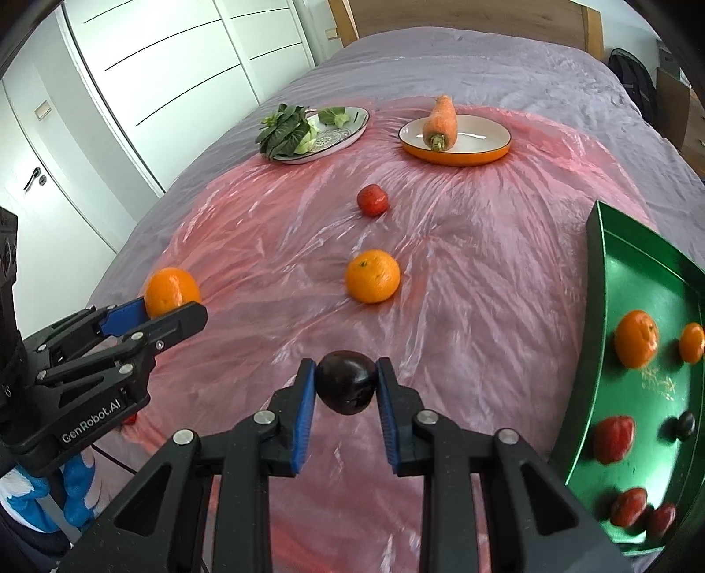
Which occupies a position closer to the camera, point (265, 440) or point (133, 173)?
point (265, 440)

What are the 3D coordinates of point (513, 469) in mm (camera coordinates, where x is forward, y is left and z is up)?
(50, -45, -46)

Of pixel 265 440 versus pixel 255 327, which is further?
pixel 255 327

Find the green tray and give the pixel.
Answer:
[595, 309]

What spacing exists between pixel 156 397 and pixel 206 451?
240mm

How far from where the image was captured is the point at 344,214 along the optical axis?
11.35 inches

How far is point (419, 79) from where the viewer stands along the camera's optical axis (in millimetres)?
523

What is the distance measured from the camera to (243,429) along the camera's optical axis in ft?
0.234

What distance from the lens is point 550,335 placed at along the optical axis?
0.158 m

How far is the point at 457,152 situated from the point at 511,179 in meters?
0.086

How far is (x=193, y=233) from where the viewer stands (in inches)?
13.82

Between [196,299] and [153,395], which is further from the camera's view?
[153,395]

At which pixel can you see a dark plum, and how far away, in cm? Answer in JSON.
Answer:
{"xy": [346, 381], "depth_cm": 10.3}

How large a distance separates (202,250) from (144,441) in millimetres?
251

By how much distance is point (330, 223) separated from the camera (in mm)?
287

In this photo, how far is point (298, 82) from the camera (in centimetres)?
80.0

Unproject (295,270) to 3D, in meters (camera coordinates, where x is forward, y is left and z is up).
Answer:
(0.263, 0.048, 0.025)

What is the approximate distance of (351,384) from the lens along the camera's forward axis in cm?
10.3

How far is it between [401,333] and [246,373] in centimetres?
13.1
